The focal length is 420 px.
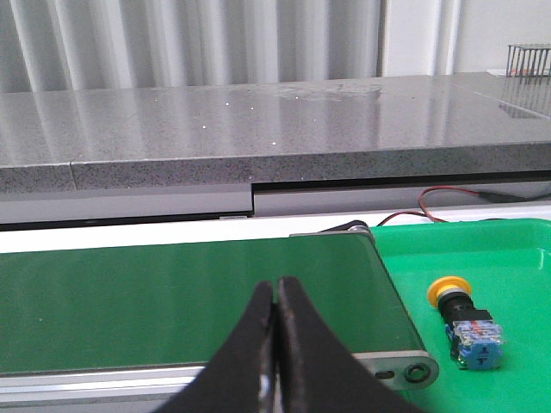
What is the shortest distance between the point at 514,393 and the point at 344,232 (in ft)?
0.571

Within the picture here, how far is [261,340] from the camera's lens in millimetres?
82

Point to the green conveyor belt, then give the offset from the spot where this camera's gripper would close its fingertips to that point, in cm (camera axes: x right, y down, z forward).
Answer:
(190, 293), offset (-6.5, 4.1, 20.4)

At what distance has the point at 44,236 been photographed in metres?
0.557

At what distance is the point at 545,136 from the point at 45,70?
1.020 meters

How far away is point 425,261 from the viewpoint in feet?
1.514

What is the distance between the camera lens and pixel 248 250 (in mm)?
372

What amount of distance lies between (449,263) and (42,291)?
389 mm

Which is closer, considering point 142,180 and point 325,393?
point 325,393

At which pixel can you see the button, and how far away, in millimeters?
(465, 323), 329 millimeters

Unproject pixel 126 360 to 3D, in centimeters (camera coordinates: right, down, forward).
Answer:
(-9.0, 10.0, 26.2)

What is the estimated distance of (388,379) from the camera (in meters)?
0.257

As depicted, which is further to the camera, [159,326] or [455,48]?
[455,48]

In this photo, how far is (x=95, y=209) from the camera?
568mm

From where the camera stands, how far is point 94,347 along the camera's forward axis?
27.4 centimetres

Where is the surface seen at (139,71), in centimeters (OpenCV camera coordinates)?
(-31.4, -29.3, 100.0)

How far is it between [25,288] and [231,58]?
2.522 feet

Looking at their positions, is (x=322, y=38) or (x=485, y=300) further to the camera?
(x=322, y=38)

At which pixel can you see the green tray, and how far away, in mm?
(516,259), 459 mm

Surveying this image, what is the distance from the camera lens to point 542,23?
1.050 meters
